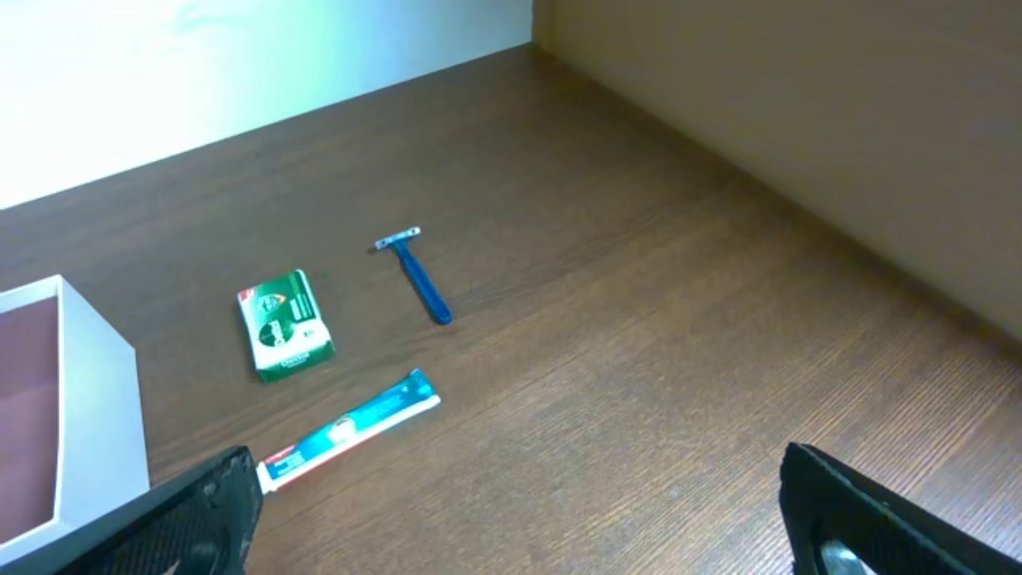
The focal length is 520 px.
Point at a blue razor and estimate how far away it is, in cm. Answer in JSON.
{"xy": [395, 240], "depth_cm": 50.0}
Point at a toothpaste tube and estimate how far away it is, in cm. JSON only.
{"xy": [409, 398], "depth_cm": 38.4}
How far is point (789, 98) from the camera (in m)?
0.512
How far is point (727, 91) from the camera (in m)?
0.566
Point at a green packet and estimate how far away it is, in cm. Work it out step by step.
Location: (289, 336)
Opposite edges: (249, 339), (318, 313)
Span in pixels = sqrt((318 - 249)**2 + (339 - 313)**2) = 74 px
Physical span ~ 5.5 cm
Depth = focal length * physical span / span in pixels = 520 * 5.5 / 74 = 38.6 cm
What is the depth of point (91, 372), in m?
0.342
